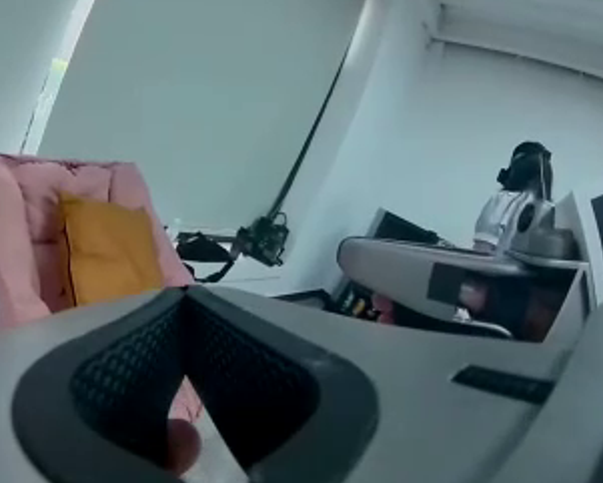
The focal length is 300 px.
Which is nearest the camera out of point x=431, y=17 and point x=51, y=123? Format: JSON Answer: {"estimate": "point x=51, y=123"}
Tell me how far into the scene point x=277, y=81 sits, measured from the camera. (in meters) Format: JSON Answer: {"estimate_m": 1.61}
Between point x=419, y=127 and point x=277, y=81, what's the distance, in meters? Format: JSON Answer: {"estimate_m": 1.78}
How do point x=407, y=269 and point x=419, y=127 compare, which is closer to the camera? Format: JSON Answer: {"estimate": "point x=407, y=269"}
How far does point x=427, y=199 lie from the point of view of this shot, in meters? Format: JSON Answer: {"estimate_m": 2.90}
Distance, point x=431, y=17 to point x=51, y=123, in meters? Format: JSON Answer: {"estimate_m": 3.10}
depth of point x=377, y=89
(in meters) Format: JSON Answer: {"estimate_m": 2.17}
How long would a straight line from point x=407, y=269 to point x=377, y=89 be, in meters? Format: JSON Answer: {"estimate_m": 2.36}
